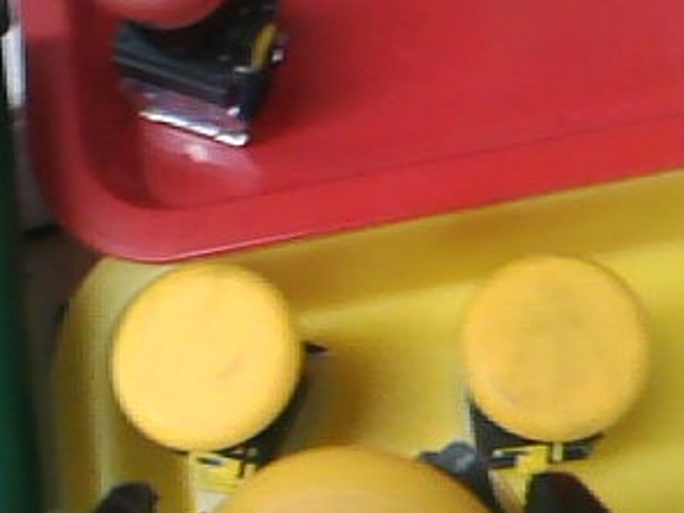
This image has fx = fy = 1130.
Query: I need to know which is nearer the camera, pixel (312, 440) or pixel (325, 465).
1: pixel (325, 465)
2: pixel (312, 440)
Result: 1
Query: Which is farther out, pixel (54, 422) or pixel (388, 164)?
1: pixel (54, 422)
2: pixel (388, 164)
Result: 2
Query: Is pixel (70, 491) nearer to the point the photo was taken from than pixel (164, 403)?
1: Yes
2: No
Result: 2
Query: Estimate how far pixel (325, 465) lies from pixel (420, 484) in the physical scene. A rough figure will do.
Result: 1 centimetre.
Query: Is pixel (420, 484) more than 25 centimetres from where the picture was taken?
1: No
2: Yes
Result: 1
